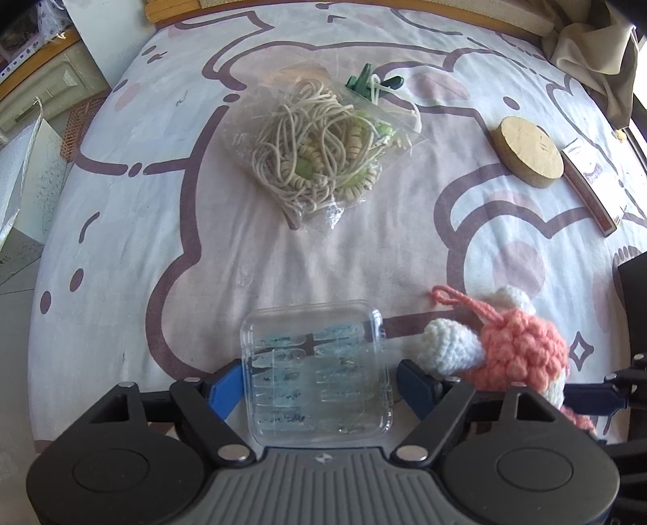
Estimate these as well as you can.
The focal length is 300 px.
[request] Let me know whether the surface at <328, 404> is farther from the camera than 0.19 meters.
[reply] no
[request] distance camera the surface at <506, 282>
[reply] 0.163 meters
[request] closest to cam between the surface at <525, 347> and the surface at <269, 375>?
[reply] the surface at <525, 347>
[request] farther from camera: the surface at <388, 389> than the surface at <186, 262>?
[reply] no
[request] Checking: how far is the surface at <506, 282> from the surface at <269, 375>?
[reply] 0.149 meters
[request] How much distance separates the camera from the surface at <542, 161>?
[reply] 0.174 meters
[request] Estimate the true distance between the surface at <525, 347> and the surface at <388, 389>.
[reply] 0.067 meters
